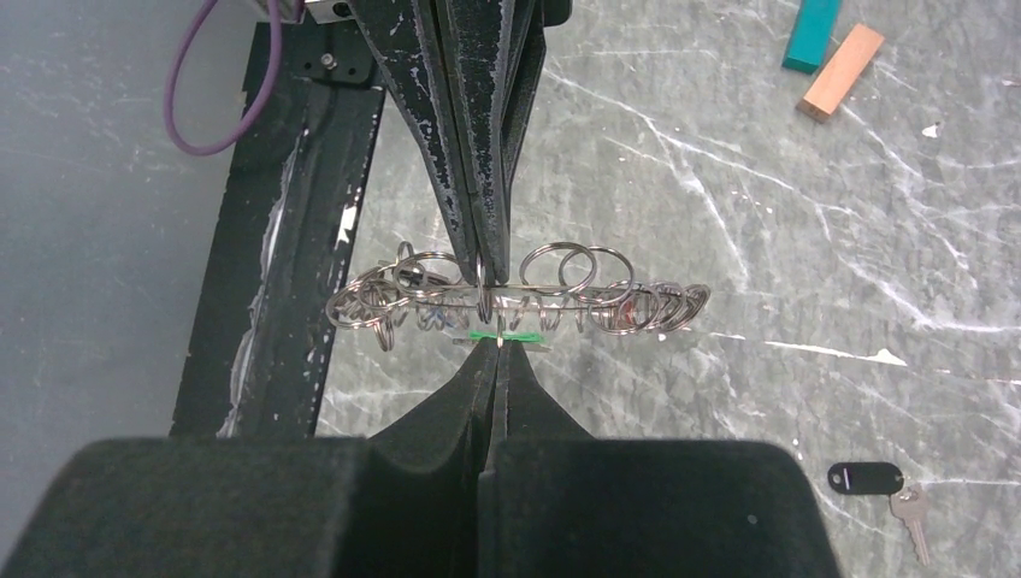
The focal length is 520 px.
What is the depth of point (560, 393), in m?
0.400
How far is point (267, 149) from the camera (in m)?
0.441
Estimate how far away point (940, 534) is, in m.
0.363
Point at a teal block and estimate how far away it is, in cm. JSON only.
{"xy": [802, 47], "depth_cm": 40.2}
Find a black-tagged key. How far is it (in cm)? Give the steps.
Pixel: (860, 478)
Endpoints: (827, 478), (903, 478)
Apparent size = 903 − 827 = 76 px
Real size ≈ 5.0 cm
Depth = focal length × real size / apparent size = 520 × 5.0 / 76 = 34.2 cm
